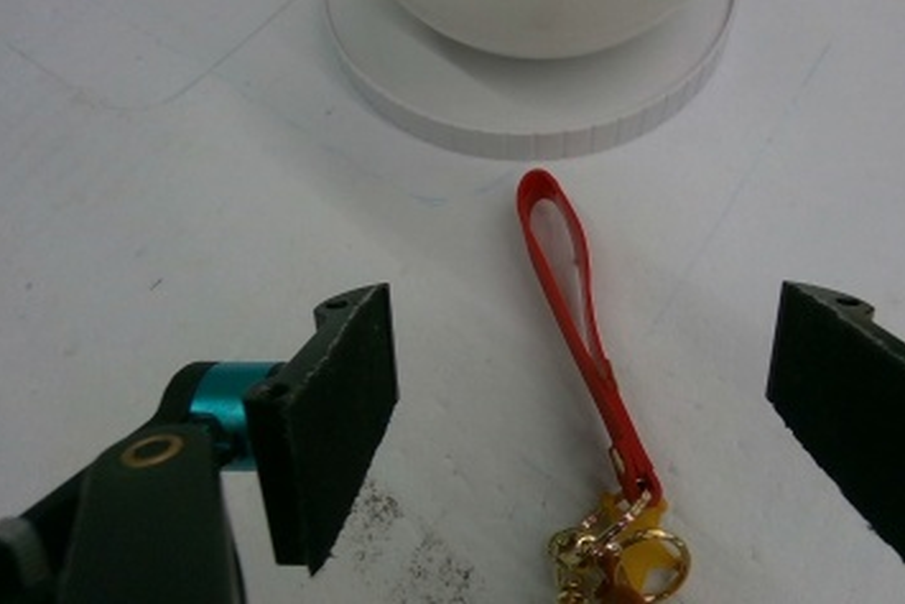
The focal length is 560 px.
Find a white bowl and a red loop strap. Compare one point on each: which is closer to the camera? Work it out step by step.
White bowl: at (526, 24), depth ~ 16.3 cm
Red loop strap: at (539, 189), depth ~ 19.3 cm
Compare the depths: 16.3 < 19.3
Answer: white bowl
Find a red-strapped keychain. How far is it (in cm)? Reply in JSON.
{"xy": [620, 559], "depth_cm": 14.6}
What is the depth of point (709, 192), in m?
0.20
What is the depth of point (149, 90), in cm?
21.8
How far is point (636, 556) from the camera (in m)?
0.15
